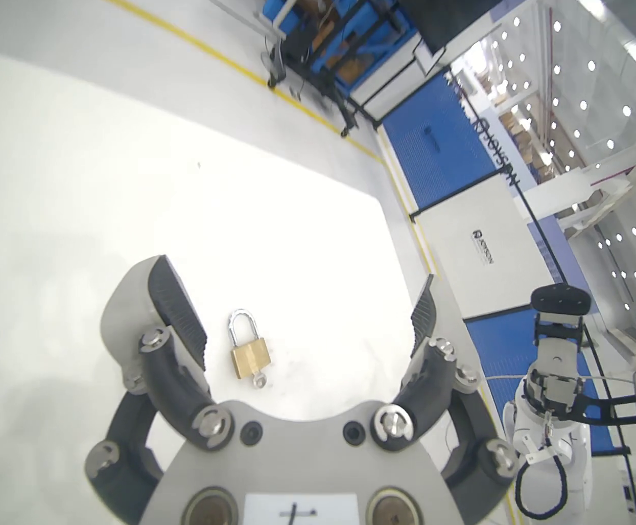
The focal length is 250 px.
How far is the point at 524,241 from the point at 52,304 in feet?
10.104

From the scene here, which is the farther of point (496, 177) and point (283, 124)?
point (496, 177)

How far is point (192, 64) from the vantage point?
134.6cm

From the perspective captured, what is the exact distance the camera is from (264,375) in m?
0.299

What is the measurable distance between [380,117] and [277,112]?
2.067 meters

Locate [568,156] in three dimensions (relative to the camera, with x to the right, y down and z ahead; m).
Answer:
(5.013, -2.114, 4.654)

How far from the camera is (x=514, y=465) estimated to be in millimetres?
62

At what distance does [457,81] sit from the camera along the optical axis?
269.7 centimetres

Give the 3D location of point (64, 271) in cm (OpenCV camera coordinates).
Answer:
(-21.8, 0.8, 19.0)

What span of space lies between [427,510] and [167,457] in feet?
0.840

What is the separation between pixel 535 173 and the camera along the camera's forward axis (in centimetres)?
503.9

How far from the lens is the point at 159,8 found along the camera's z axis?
1.296m

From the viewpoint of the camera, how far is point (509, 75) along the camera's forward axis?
458.7 cm

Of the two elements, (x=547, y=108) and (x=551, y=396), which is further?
(x=547, y=108)

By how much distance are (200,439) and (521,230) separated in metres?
3.051

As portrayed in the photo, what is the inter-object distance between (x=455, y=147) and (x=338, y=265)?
2.939 m

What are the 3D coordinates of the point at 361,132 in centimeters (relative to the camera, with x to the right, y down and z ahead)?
(52.2, -156.3, 293.3)

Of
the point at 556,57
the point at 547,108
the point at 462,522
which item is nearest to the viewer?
the point at 462,522

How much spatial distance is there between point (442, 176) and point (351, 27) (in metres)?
1.717

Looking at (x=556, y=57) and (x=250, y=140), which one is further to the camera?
(x=556, y=57)

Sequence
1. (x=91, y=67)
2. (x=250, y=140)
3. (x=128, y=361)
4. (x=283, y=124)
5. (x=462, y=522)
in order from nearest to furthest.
(x=462, y=522) < (x=128, y=361) < (x=91, y=67) < (x=250, y=140) < (x=283, y=124)

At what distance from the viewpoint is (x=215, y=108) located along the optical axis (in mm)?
1373

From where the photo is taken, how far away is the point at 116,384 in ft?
0.635
